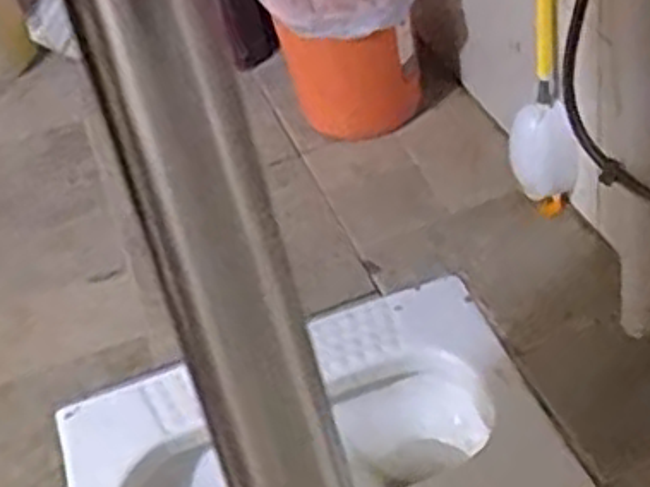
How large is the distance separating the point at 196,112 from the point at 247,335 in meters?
0.04

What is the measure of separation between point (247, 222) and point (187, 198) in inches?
0.45

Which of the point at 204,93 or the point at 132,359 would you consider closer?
the point at 204,93

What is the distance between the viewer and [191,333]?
0.20 meters

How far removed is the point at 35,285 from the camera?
5.029 feet

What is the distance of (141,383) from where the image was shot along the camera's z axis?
124.5 centimetres

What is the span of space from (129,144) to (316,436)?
0.07m

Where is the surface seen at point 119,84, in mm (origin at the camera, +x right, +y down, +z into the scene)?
(-35, -27, 182)

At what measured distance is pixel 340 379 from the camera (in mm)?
1225

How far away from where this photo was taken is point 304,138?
1573 mm

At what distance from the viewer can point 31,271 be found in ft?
5.15

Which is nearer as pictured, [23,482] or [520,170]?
[23,482]

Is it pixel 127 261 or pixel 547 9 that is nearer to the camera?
pixel 547 9

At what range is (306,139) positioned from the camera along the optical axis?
1.57 meters

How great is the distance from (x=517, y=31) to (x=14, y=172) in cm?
88.6

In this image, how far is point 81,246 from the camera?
64.76 inches

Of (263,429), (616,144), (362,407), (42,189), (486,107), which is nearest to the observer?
(263,429)

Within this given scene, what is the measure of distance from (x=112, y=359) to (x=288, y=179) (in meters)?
0.37

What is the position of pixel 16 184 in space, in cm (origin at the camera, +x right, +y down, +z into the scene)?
(-49.6, -9.2, 173.6)

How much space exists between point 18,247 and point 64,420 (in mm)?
485

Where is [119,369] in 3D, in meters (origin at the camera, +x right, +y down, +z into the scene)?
(-0.253, 0.159, 1.287)

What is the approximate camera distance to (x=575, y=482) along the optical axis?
104.7 centimetres

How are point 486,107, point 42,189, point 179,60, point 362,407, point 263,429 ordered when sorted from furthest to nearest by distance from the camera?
point 42,189, point 486,107, point 362,407, point 263,429, point 179,60
